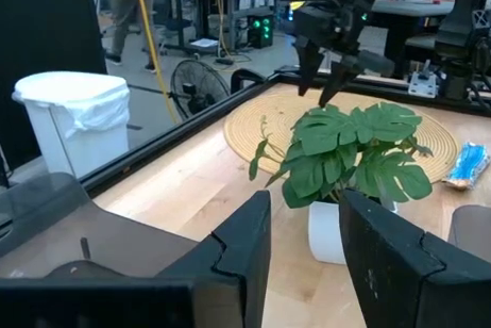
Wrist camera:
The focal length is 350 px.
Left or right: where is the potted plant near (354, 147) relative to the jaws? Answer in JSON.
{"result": "right"}

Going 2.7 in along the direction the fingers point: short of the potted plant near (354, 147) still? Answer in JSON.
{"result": true}

